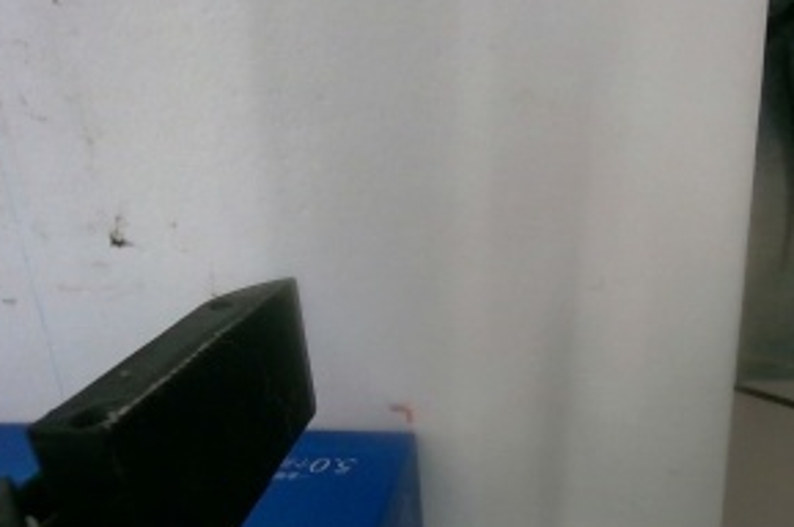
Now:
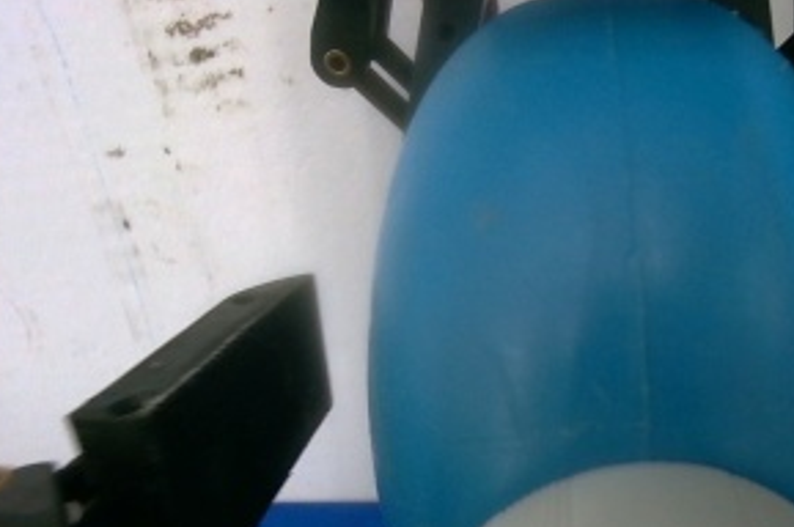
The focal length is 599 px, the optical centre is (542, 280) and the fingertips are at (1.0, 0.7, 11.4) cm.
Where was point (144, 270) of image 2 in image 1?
[7, 127]
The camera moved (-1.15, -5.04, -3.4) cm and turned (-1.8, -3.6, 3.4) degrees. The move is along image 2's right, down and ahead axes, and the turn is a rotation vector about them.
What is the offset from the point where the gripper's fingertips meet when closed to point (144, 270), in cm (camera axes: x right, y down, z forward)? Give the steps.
In image 1: (7, 127)
Lens distortion: small
Without the rotation = (7, 127) rotated by (1.8, 3.6, -3.4) degrees = (59, 145)
Shift in y = 145 - 270 = -125 px
Pixels from centre = 145 - 280 = -135 px
Depth = (focal length * move down - pixels from centre * move ahead) / shift = (599 * (-5.04) - (-135) * (-3.4)) / (-125) = (-3018.96 - 459) / (-125) = -3477.96 / (-125) = 27.8 cm
Right of the camera: about -18.7 cm
Down from the camera: about -0.5 cm
From the fingertips = (right, down, depth) - fingertips = (-18.7, -0.5, 27.8) - (1.0, 0.7, 11.4) = (-19.7, -1.2, 16.4) cm
Between the fingers? no
